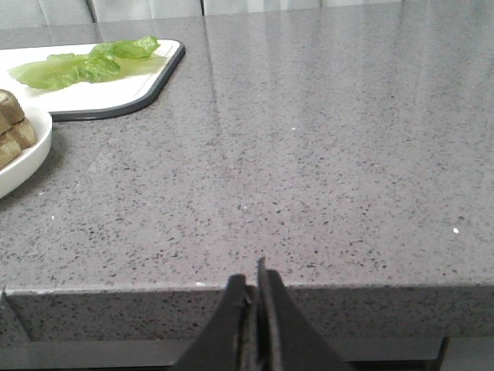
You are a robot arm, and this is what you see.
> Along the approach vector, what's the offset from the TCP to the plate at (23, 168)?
16.1cm
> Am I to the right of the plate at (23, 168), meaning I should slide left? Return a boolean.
True
